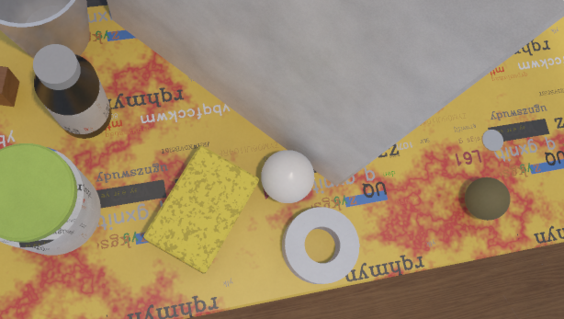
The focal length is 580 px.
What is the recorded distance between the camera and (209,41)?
0.44m

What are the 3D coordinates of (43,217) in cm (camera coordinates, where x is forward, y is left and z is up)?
(39.5, 16.3, -3.9)

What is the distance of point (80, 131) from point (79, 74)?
0.08 metres

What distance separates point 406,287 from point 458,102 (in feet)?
2.87

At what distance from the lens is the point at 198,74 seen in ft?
1.71

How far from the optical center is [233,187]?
495mm

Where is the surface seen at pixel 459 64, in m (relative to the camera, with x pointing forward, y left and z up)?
(0.272, -0.083, 0.044)

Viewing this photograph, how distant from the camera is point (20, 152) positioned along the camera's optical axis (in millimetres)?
402

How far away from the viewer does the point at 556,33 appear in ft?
2.01

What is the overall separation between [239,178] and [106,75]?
160 mm

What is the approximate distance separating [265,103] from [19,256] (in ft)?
0.80

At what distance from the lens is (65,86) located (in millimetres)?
416

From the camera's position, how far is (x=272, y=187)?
0.49 meters

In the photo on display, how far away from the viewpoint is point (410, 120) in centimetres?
34.7

